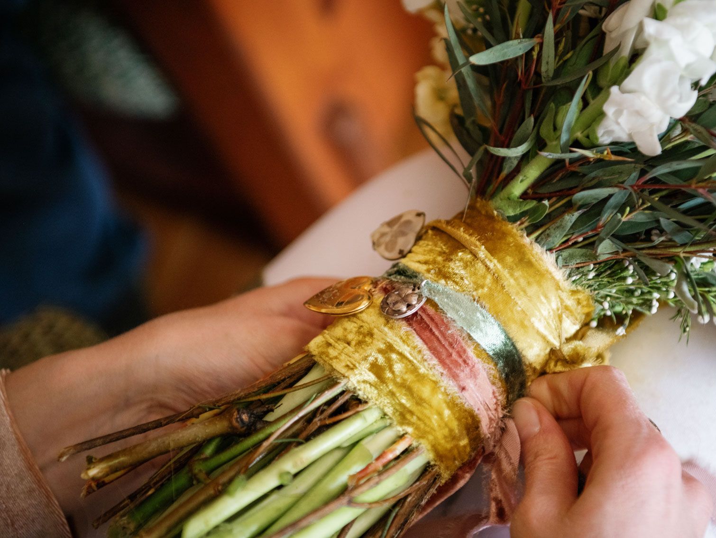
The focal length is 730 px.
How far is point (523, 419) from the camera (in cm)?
23.3
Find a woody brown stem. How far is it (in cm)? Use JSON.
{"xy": [197, 410], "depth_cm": 23.6}
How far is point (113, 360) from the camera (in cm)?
28.9
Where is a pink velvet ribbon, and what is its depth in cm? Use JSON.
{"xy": [488, 413], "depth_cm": 23.8}
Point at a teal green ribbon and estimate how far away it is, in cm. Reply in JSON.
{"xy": [472, 326], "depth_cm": 23.5}
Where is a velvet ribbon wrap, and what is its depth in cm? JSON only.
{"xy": [466, 344], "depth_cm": 23.5}
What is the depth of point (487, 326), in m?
0.236
